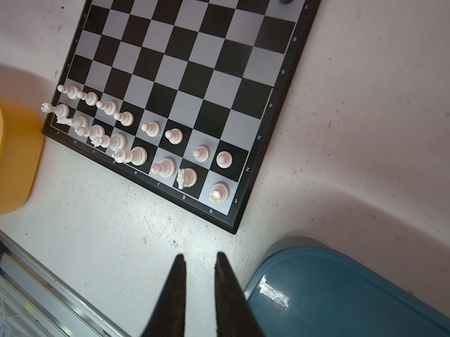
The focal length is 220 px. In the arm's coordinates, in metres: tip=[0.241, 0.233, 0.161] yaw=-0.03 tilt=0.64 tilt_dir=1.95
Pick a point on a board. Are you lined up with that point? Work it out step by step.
Board: at (193, 56)
Going straight down, the gripper lands at: (233, 208)
Gap right in the picture ≈ -0.041 m
Gap up in the picture ≈ 0.154 m
Picture right, in the arm's axes = (cos(yaw), sin(yaw)) = (cos(-0.03), sin(-0.03)) = (1.000, -0.030)
Picture up, in the arm's axes = (-sin(yaw), cos(yaw)) = (0.030, 1.000)
Move = gap right * picture right + gap up * picture up = -0.041 * (1.000, -0.030) + 0.154 * (0.030, 1.000) = (-0.036, 0.155) m
Goal = tip + move = (0.241, 0.233) + (-0.036, 0.155) = (0.205, 0.388) m
Distance to move = sqrt((-0.036)^2 + 0.155^2) = 0.159 m
Lined up (within 0.02 m)? 0.159 >= 0.02, so no
